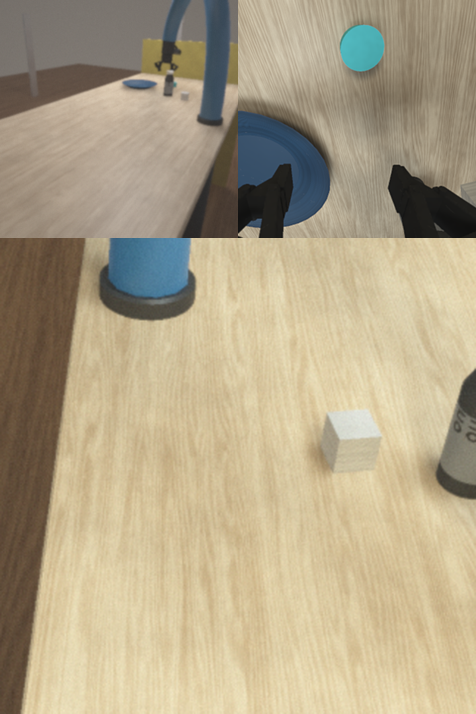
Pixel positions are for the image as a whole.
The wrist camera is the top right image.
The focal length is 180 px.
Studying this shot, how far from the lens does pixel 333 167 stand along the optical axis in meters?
0.236

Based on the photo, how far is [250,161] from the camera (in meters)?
0.211

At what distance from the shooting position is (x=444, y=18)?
0.168 metres

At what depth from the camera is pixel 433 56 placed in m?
0.183

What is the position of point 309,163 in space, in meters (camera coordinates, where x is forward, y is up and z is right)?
(0.212, -0.056, -0.061)

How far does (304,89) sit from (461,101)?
168 millimetres

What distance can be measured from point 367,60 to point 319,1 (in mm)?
65

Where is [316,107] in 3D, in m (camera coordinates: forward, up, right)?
(0.192, 0.012, -0.047)

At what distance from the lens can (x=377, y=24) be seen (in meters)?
0.162

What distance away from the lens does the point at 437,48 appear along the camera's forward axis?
18.0 cm

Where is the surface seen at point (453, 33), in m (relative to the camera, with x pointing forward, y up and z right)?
(0.175, 0.076, 0.083)

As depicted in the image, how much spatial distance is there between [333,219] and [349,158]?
13.3 centimetres

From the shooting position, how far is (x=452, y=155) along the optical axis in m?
0.246

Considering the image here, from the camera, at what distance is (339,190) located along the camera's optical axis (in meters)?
0.258

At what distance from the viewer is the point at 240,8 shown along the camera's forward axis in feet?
0.456
